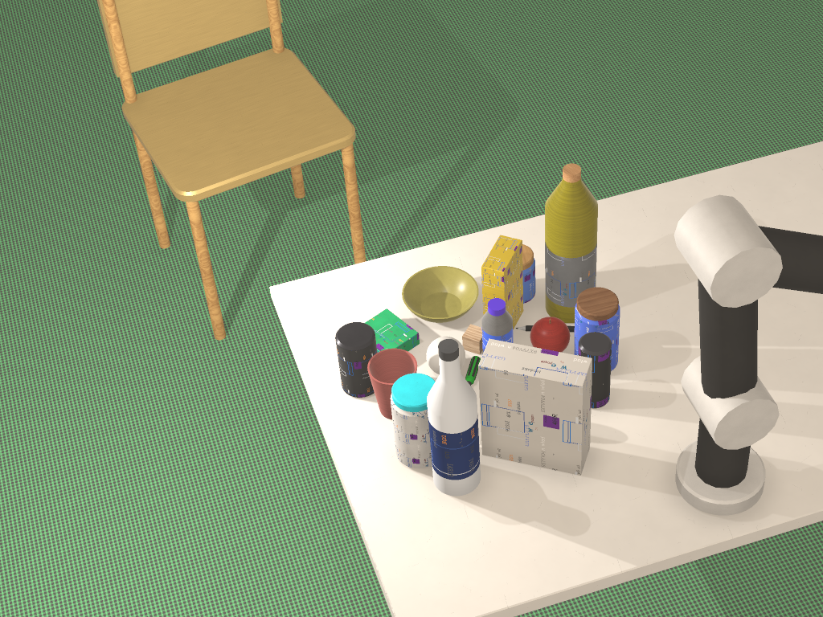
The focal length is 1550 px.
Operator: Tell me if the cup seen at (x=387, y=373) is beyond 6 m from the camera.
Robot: No
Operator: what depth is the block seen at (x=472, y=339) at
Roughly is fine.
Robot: 2.7 m
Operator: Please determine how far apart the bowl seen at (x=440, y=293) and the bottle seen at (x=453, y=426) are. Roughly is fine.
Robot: 0.5 m
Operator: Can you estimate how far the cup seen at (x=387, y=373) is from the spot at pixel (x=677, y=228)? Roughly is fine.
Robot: 0.7 m
